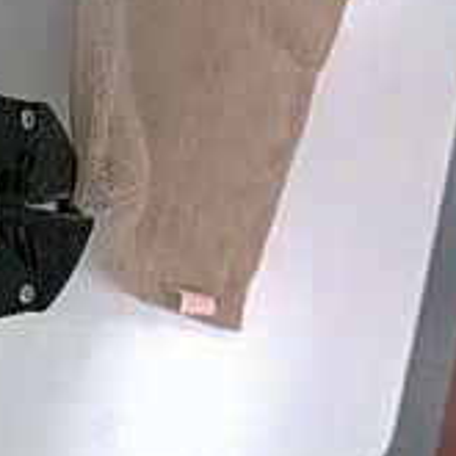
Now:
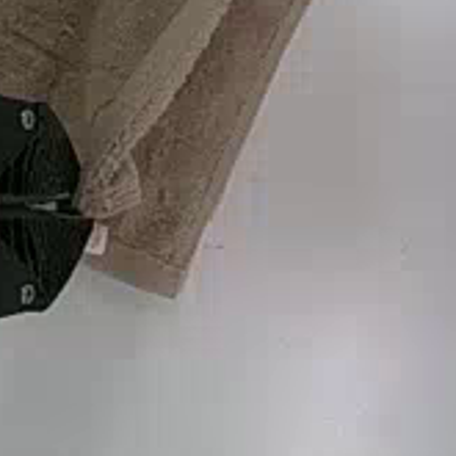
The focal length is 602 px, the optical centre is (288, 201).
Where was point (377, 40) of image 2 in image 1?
[310, 151]
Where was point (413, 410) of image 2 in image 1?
[315, 392]
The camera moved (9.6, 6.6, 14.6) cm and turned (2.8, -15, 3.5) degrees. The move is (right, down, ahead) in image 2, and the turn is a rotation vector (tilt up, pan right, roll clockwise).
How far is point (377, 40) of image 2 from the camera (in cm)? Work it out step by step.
In image 1: (310, 151)
Lens distortion: small
Corrected for the turn = (310, 151) rotated by (-2.8, 15, -3.5) degrees = (470, 173)
Parallax in y = 173 - 40 = 133 px
Pixels from centre = 173 - 201 = -28 px
Depth = (focal length * move down - pixels from centre * move ahead) / parallax = (602 * 6.6 - (-28) * 14.6) / 133 = (3973.2 - (-408.8)) / 133 = 4382 / 133 = 32.9 cm
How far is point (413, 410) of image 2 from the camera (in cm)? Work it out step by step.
In image 1: (315, 392)
Lens distortion: small
Corrected for the turn = (315, 392) rotated by (-2.8, 15, -3.5) degrees = (494, 429)
Parallax in x = 494 - 413 = 81 px
Pixels from centre = 494 - 288 = 206 px
Depth = (focal length * move right - pixels from centre * move ahead) / parallax = (602 * 9.6 - 206 * 14.6) / 81 = (5779.2 - 3007.6) / 81 = 2771.6 / 81 = 34.2 cm
